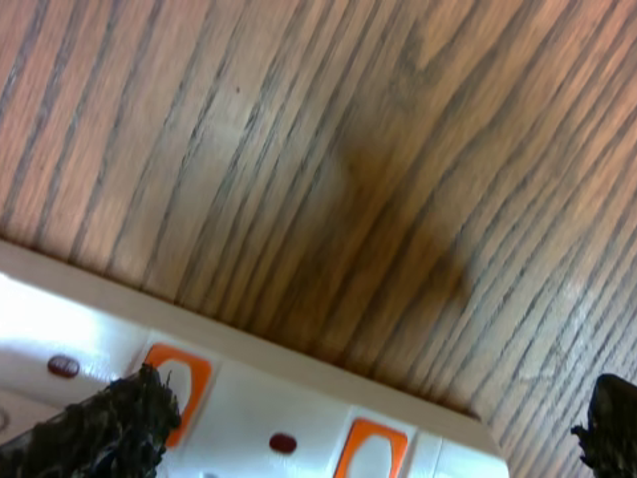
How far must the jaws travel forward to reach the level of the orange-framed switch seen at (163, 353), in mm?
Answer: 12 millimetres
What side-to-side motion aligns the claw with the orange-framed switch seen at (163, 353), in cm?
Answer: 5.4 centimetres to the left
